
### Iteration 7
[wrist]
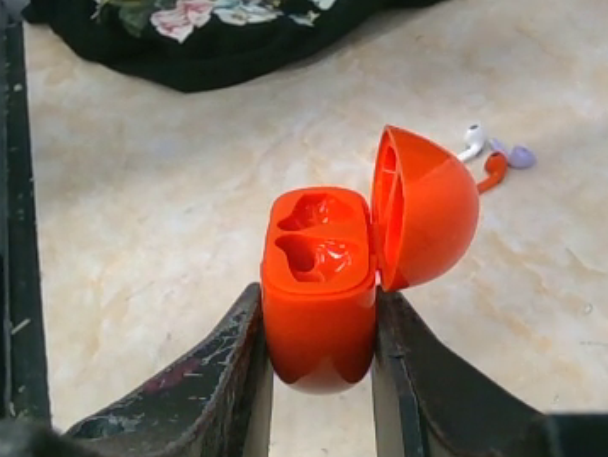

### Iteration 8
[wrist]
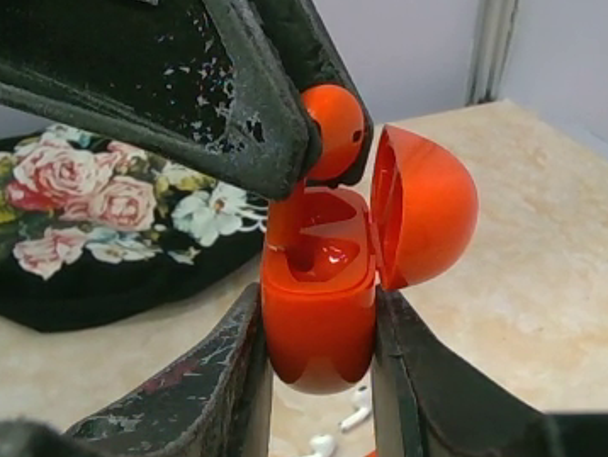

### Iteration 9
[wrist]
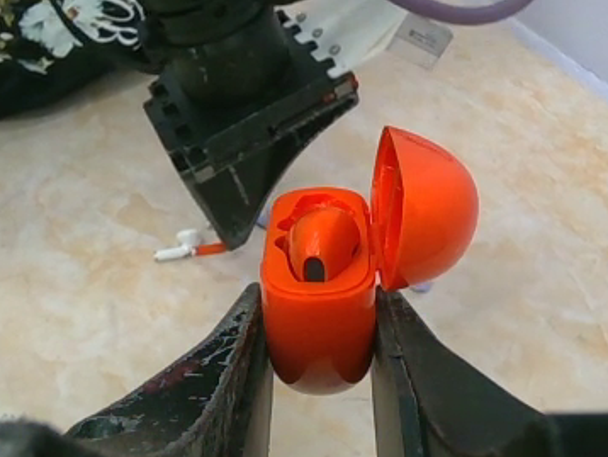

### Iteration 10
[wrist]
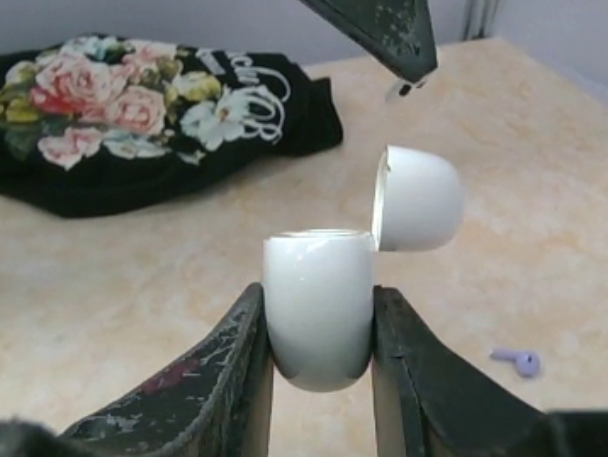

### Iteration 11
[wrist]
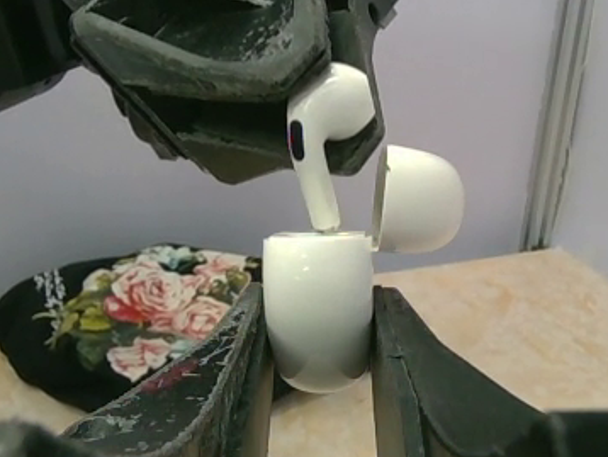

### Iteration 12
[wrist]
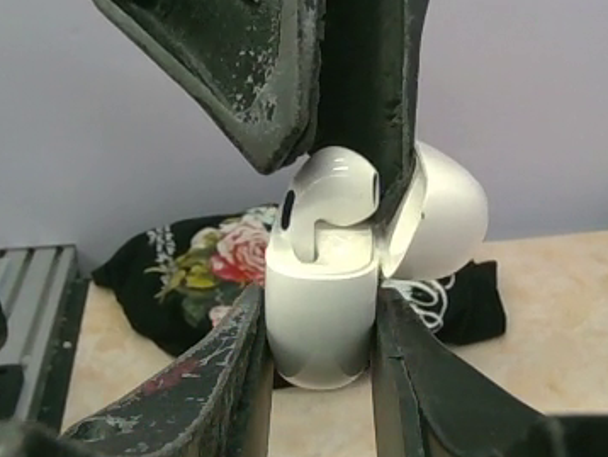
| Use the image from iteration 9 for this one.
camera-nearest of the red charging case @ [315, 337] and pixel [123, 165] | The red charging case @ [315, 337] |
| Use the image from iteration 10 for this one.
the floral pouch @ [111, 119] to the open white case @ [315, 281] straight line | 519 mm |
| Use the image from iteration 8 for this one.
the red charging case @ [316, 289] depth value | 112 mm |
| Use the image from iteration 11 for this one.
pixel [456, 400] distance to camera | 84 mm |
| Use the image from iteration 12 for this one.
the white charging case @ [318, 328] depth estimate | 120 mm |
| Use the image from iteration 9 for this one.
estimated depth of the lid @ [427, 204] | 112 mm |
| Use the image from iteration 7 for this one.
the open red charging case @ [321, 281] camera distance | 118 mm |
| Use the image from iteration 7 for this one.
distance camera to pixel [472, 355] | 350 mm |
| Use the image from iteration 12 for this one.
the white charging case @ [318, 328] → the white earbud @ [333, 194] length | 24 mm |
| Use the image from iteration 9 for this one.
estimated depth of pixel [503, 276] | 448 mm |
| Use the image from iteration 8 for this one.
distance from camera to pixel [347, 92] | 109 mm |
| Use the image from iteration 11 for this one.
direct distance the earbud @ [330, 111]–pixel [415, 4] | 679 mm |
